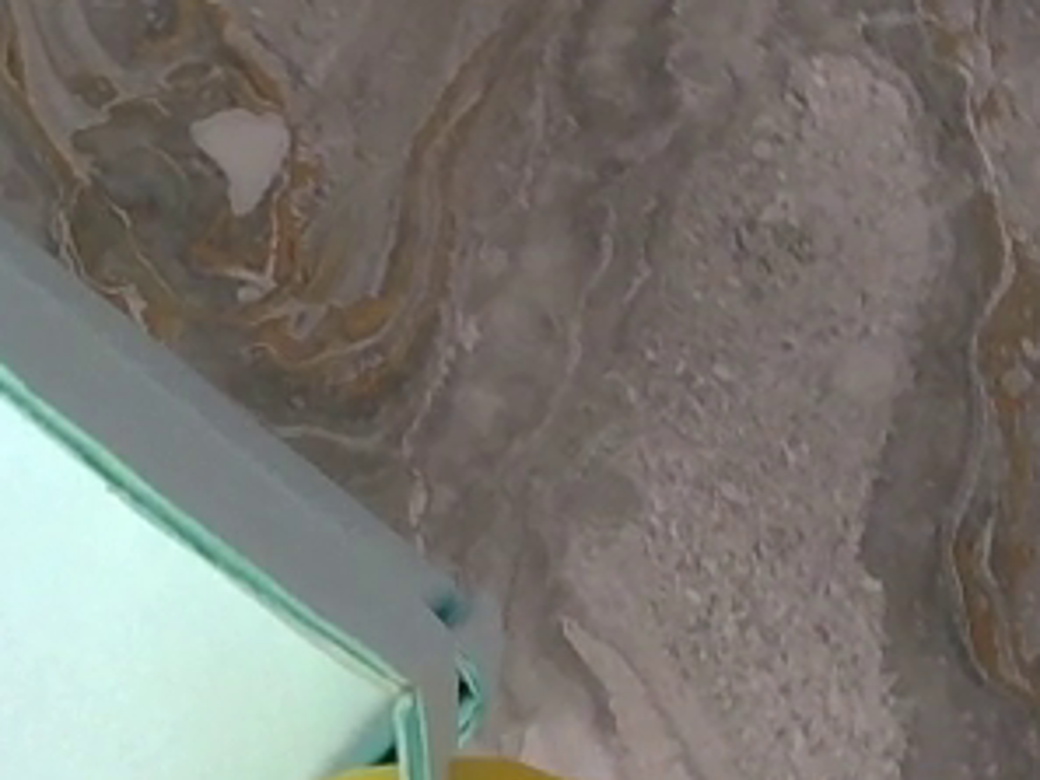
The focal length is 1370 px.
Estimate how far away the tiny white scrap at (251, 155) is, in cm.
28.6
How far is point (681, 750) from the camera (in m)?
0.244
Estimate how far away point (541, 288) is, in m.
0.265
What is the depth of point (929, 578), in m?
0.251
